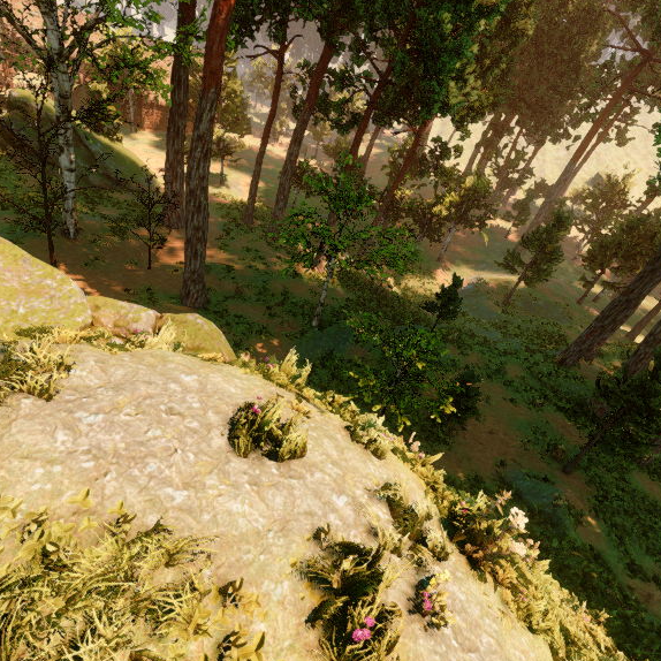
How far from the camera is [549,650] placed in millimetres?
3476

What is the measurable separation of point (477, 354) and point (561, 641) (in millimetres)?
18406

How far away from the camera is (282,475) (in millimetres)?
2999

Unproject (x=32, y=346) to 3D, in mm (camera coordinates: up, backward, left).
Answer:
(-137, -3173, 2471)

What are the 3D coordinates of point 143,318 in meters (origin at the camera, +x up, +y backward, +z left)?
(0.23, -7.70, 3.80)

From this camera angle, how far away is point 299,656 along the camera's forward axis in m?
2.06

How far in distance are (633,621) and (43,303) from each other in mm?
15257

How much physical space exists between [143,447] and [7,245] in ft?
19.8

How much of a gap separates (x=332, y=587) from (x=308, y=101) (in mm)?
27468

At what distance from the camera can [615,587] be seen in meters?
10.3

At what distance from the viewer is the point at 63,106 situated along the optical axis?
1641 cm

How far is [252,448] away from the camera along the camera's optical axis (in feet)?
10.2

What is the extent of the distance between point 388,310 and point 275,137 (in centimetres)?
5760

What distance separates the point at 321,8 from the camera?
16.1 metres

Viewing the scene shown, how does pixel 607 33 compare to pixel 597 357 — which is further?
pixel 607 33

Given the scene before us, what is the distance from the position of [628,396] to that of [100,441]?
15337 mm

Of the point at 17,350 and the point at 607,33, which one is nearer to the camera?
the point at 17,350

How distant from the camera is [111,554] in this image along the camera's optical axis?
210cm

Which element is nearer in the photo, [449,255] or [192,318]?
[192,318]

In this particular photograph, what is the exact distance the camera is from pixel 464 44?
55.8 ft

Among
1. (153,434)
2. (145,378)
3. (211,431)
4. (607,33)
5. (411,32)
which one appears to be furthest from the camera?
(607,33)

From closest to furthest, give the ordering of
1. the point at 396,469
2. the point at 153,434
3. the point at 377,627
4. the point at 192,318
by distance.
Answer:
the point at 377,627 → the point at 153,434 → the point at 396,469 → the point at 192,318

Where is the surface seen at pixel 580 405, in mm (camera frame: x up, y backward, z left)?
(-2901, -13589, -9582)
